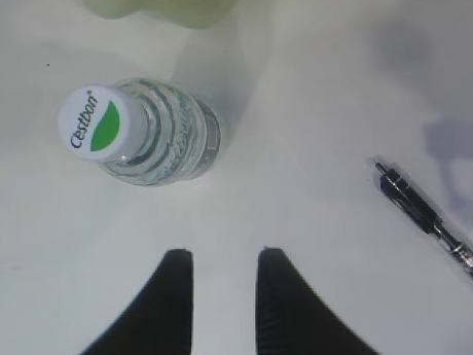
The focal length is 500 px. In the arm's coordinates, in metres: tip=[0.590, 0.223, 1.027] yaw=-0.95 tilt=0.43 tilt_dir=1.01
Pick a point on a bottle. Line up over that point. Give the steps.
Bottle: at (148, 133)
Spot straight below the gripper: (279, 206)
Gap right in the picture: about -0.049 m
Gap up in the picture: about 0.044 m
Picture right, in the arm's axes = (cos(yaw), sin(yaw)) = (cos(-0.95), sin(-0.95)) = (0.582, -0.813)
Picture up, in the arm's axes = (-sin(yaw), cos(yaw)) = (0.813, 0.582)
Move = gap right * picture right + gap up * picture up = -0.049 * (0.582, -0.813) + 0.044 * (0.813, 0.582) = (0.007, 0.065) m
Target = tip + move = (0.590, 0.223) + (0.007, 0.065) = (0.597, 0.288) m
Distance to move = sqrt(0.007^2 + 0.065^2) = 0.065 m
Lined up already (within 0.02 m)? 0.065 >= 0.02, so no
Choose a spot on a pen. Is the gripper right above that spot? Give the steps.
Pen: at (395, 187)
Spot straight below the gripper: (279, 206)
Gap right in the picture: about 0.079 m
Gap up in the picture: about 0.016 m
Picture right, in the arm's axes = (cos(yaw), sin(yaw)) = (cos(-0.95), sin(-0.95)) = (0.582, -0.813)
Picture up, in the arm's axes = (-sin(yaw), cos(yaw)) = (0.813, 0.582)
Move = gap right * picture right + gap up * picture up = 0.079 * (0.582, -0.813) + 0.016 * (0.813, 0.582) = (0.059, -0.055) m
Target = tip + move = (0.590, 0.223) + (0.059, -0.055) = (0.649, 0.168) m
Distance to move = sqrt(0.059^2 + (-0.055)^2) = 0.081 m
Lined up (within 0.02 m)? 0.081 >= 0.02, so no
